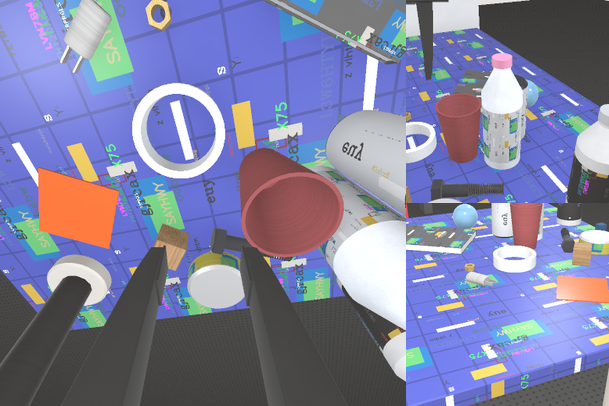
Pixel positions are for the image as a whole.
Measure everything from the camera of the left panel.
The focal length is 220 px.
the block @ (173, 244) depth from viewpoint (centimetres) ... 27.6
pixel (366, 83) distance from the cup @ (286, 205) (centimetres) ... 14.1
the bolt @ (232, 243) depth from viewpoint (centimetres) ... 28.8
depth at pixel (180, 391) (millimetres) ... 1996
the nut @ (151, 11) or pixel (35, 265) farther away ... pixel (35, 265)
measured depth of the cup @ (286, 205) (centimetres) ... 23.3
